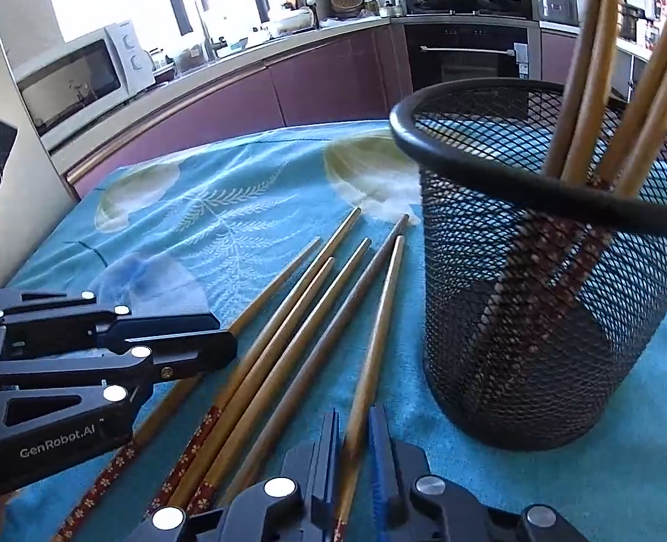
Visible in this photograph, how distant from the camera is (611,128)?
8.0cm

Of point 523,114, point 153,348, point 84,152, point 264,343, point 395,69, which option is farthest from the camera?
point 395,69

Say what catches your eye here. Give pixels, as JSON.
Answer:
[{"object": "microwave", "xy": [78, 77]}, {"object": "black mesh cup", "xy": [554, 335]}]

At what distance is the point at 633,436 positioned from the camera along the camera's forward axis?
0.291 ft

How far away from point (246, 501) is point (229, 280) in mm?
153

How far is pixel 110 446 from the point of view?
0.08 meters

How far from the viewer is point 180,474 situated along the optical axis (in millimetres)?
115

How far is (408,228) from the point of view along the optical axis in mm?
205

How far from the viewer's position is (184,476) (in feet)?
0.38

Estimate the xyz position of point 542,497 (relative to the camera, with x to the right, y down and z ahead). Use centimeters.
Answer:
(6.9, 7.1, 8.6)

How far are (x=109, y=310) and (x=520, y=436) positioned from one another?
176 mm

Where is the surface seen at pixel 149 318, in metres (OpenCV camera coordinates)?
(-0.082, 0.019, 0.145)

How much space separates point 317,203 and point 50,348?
186 mm

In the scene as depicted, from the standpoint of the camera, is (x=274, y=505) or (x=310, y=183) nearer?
(x=274, y=505)

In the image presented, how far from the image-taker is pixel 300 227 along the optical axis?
23.0 cm

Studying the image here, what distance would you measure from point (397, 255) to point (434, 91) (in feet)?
0.33

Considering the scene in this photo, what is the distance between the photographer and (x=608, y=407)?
101 millimetres

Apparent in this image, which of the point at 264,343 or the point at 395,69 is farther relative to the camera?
the point at 395,69
